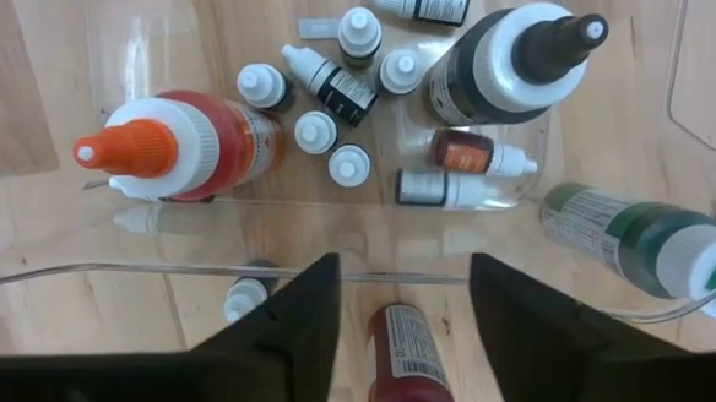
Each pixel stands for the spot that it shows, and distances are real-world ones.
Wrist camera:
Query: Say how far the spot at 503,113 is from the spot at 302,264. Round it. Use a full sentence.
Result: The real-world distance between the spot at 503,113 and the spot at 302,264 is approximately 5 inches.
Query: Say how far the spot at 232,260 is from the spot at 93,197. Round it. Use a full sentence.
Result: The real-world distance between the spot at 232,260 and the spot at 93,197 is approximately 3 inches.
Query: Say how far the spot at 700,98 is from the spot at 356,21. Round it. Use a full sentence.
Result: The real-world distance between the spot at 700,98 and the spot at 356,21 is approximately 7 inches.
Query: checking depth order, the spot at 503,113 or the spot at 700,98 nearer the camera? Use a full sentence.
Result: Depth-wise, of the spot at 503,113 and the spot at 700,98, the nearer is the spot at 503,113.
Query: Guess how far the spot at 232,260 is from the lens. Round it. Use a full sentence.
Result: The distance from the camera to the spot at 232,260 comes out to 9 inches.
